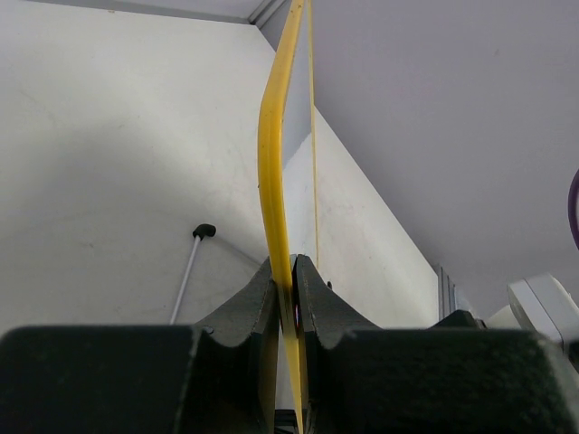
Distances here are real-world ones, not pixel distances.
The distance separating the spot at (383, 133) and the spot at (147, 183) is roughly 60.8 centimeters.
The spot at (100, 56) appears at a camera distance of 35.7 centimeters.
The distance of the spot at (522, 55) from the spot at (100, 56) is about 71.0 centimeters.
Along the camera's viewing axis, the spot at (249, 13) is 73.9 centimeters out.
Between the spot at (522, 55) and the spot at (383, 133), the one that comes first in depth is the spot at (522, 55).
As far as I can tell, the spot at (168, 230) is 31.8 centimeters from the camera.
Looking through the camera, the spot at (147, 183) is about 32.5 centimeters away.
